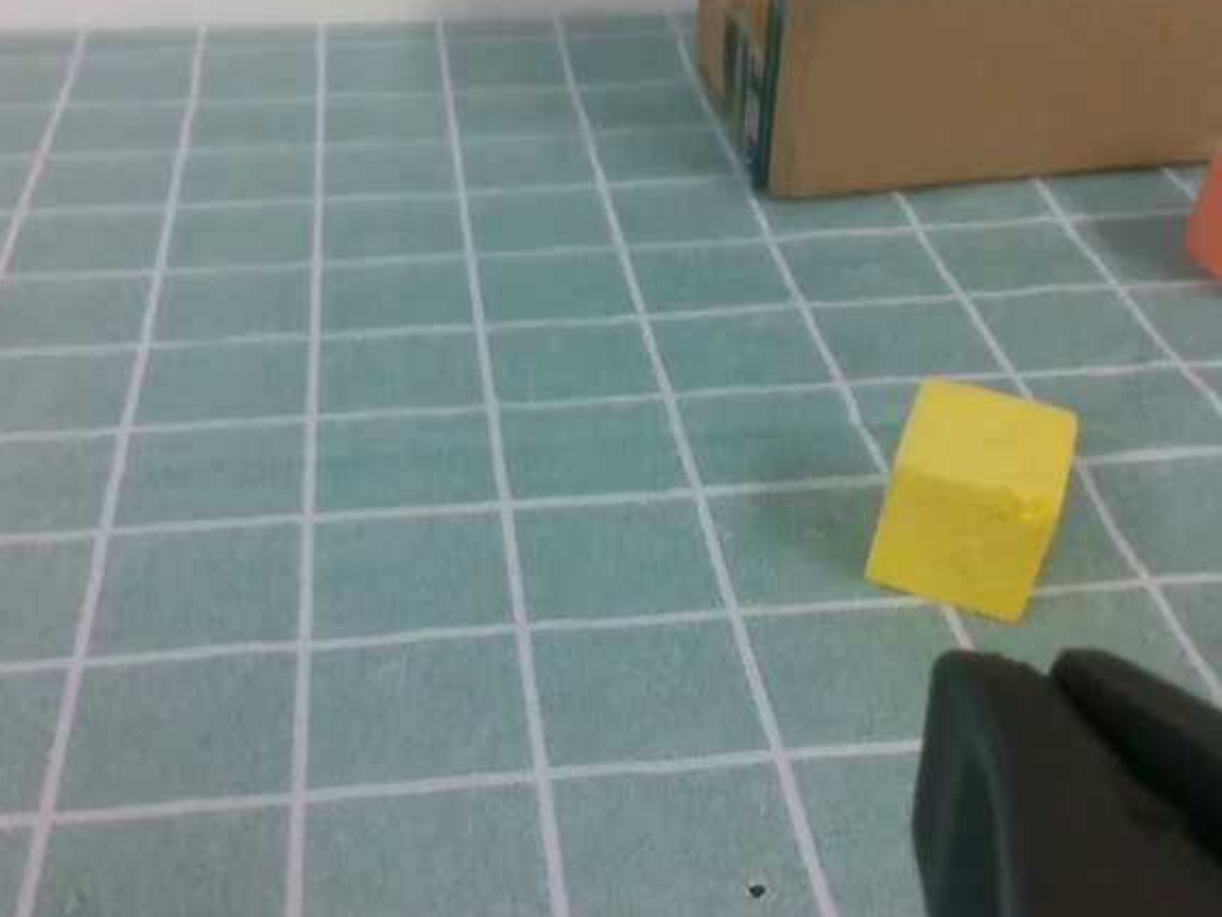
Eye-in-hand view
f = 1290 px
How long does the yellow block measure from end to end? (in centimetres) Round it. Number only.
5

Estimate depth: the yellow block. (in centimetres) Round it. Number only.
28

